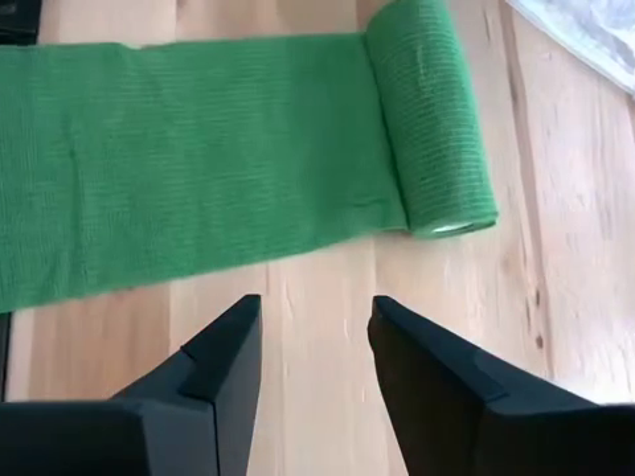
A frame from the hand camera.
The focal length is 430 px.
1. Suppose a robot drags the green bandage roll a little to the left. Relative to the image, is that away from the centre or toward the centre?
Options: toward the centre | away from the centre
away from the centre
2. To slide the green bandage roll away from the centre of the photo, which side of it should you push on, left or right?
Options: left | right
right
